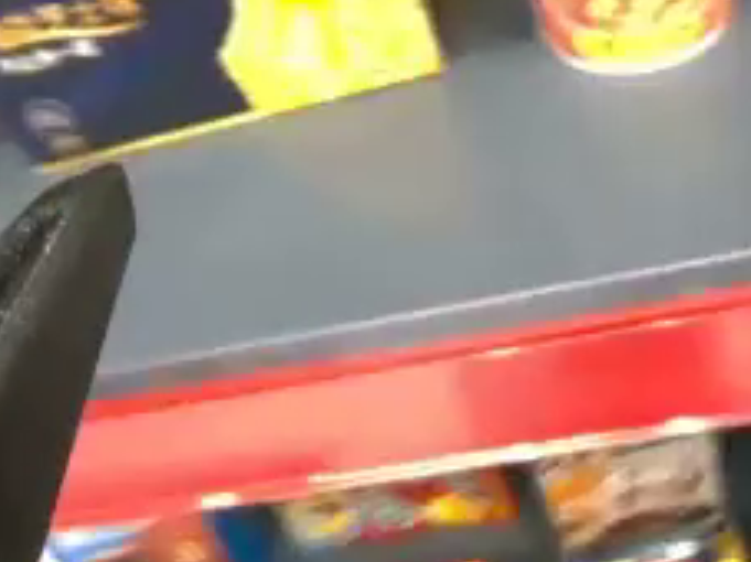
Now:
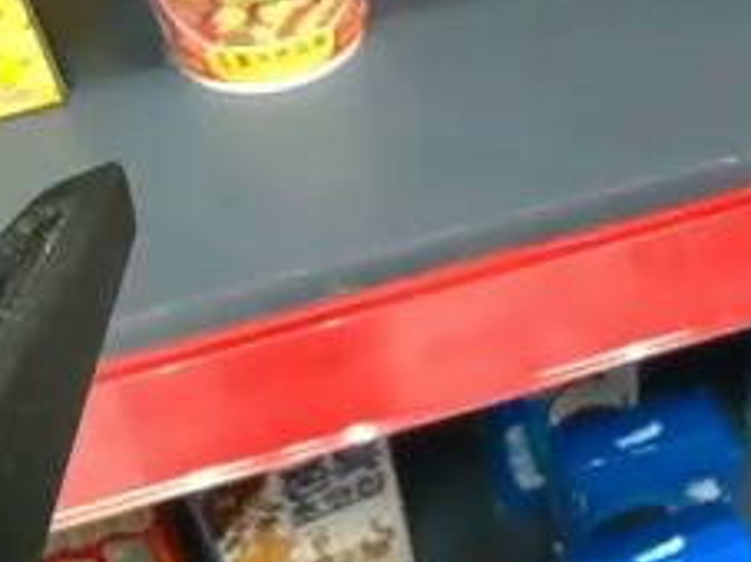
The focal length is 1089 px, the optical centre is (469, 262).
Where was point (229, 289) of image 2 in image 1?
[585, 278]
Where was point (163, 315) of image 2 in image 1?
[524, 298]
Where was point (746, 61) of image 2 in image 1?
out of view
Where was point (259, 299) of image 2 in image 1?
[612, 290]
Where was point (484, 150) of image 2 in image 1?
out of view
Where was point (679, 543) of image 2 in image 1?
out of view
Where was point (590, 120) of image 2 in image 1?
out of view
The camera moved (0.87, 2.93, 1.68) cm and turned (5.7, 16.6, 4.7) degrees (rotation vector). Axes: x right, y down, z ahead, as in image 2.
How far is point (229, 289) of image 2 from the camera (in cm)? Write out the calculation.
In image 1: (585, 278)
Lens distortion: small
Corrected for the turn = (585, 278) rotated by (-5.7, -16.6, -4.7) degrees = (272, 392)
Shift in y = 392 − 289 = 103 px
Pixels from centre = 392 − 262 = 130 px
Depth = (focal length × move down − pixels from centre × move ahead) ÷ shift = (1089 × 2.93 − 130 × 1.68) ÷ 103 = (3190.77 − 218.4) ÷ 103 = 2972.37 ÷ 103 = 28.9 cm
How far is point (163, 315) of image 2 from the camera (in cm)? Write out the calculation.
In image 1: (524, 298)
Lens distortion: small
Corrected for the turn = (524, 298) rotated by (-5.7, -16.6, -4.7) degrees = (210, 419)
Shift in y = 419 − 315 = 104 px
Pixels from centre = 419 − 262 = 157 px
Depth = (focal length × move down − pixels from centre × move ahead) ÷ shift = (1089 × 2.93 − 157 × 1.68) ÷ 104 = (3190.77 − 263.76) ÷ 104 = 2927.01 ÷ 104 = 28.1 cm
